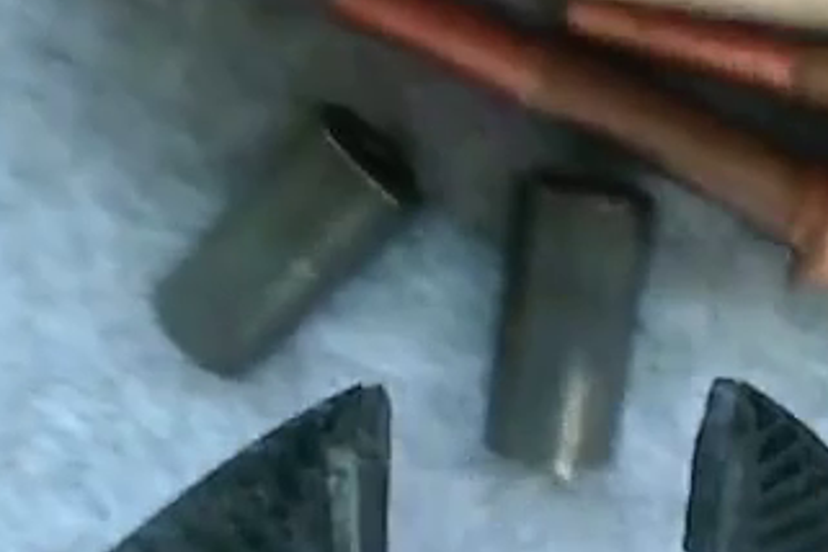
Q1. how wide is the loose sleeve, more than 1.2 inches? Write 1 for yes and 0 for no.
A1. 0

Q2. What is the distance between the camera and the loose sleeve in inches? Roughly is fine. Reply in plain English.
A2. The camera is 6 inches from the loose sleeve.

